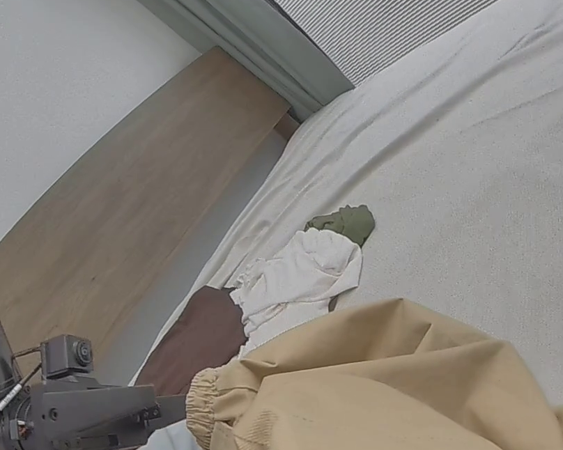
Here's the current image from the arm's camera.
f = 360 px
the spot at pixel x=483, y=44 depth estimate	0.656 meters.
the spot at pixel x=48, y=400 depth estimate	0.202 meters.
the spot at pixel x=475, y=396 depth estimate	0.177 meters.
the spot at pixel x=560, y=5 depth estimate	0.516 meters.
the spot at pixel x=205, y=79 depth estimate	1.284 meters.
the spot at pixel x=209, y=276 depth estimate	0.903 meters.
